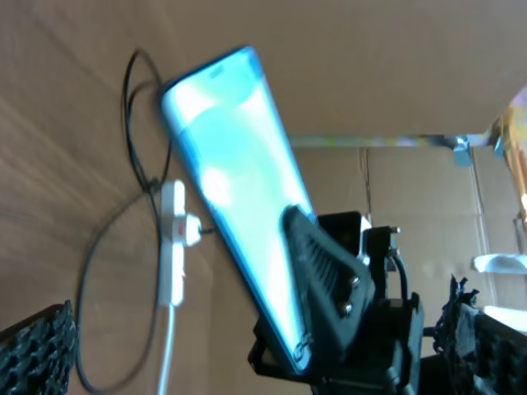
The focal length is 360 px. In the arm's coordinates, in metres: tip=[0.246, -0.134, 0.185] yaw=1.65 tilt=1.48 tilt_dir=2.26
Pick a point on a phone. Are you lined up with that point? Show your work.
Phone: at (217, 104)
Spot straight below the gripper: left of the picture
Offset right in the picture ≈ 0.041 m
Offset up in the picture ≈ 0.080 m
Picture right, in the arm's axes = (cos(yaw), sin(yaw)) = (cos(1.65), sin(1.65)) = (-0.079, 0.997)
Picture up, in the arm's axes = (-sin(yaw), cos(yaw)) = (-0.997, -0.079)
Move = offset right * picture right + offset up * picture up = 0.041 * (-0.079, 0.997) + 0.080 * (-0.997, -0.079) = (-0.083, 0.035) m
Goal = tip + move = (0.246, -0.134) + (-0.083, 0.035) = (0.163, -0.099) m
Length of the move = sqrt((-0.083)^2 + 0.035^2) = 0.090 m
Lined up (within 0.02 m)? 0.090 >= 0.02, so no
